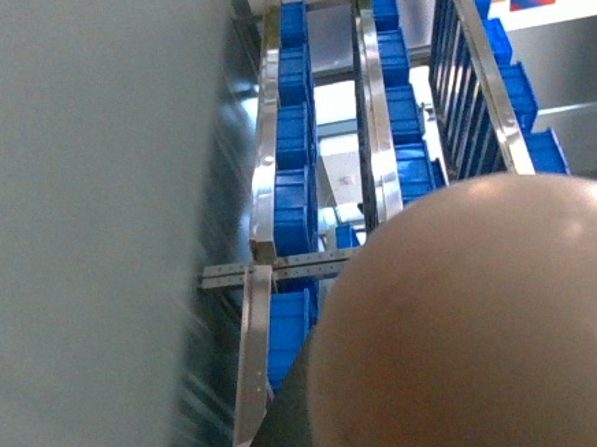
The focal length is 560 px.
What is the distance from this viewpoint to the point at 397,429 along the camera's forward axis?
0.068 m

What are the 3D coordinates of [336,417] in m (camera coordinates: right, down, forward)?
(0.005, 0.026, 0.075)

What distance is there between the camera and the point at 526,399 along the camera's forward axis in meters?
0.063

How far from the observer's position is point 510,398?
6.4 centimetres

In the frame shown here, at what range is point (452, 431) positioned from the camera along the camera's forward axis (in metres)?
0.065

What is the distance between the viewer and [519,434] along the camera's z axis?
6.2cm

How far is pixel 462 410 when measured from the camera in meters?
0.065

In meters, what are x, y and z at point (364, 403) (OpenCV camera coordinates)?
(0.009, 0.024, 0.072)

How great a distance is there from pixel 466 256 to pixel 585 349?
0.018 m

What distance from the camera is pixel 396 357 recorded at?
0.071m

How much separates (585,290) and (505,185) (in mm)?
21

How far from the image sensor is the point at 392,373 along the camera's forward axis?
2.77 inches

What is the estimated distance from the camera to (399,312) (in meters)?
0.072

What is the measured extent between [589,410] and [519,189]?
3.2cm

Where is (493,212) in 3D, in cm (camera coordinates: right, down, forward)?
(2.8, -0.2, 7.6)
